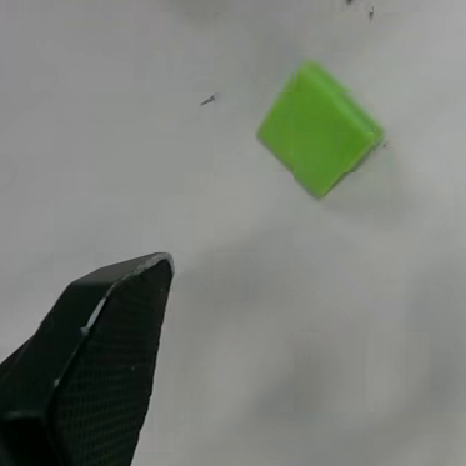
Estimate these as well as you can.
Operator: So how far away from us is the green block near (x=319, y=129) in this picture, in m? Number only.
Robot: 0.143
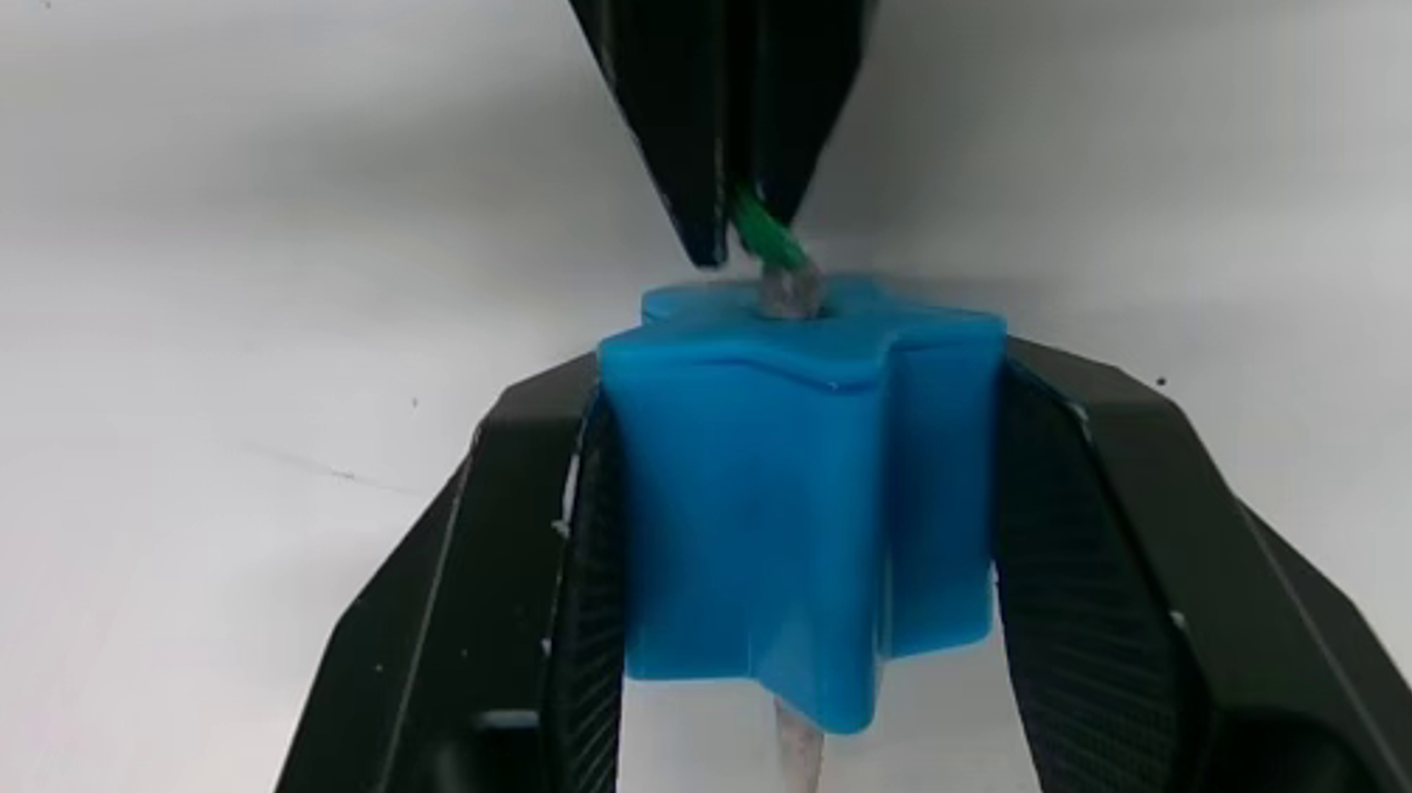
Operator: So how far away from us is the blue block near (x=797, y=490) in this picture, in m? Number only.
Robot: 0.079
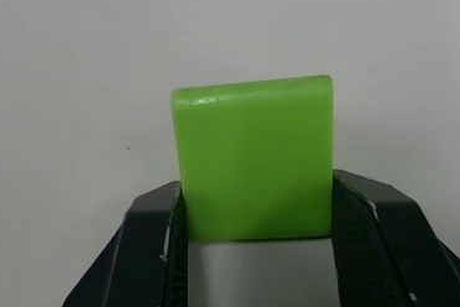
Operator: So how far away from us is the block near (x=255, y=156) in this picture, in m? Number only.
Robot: 0.089
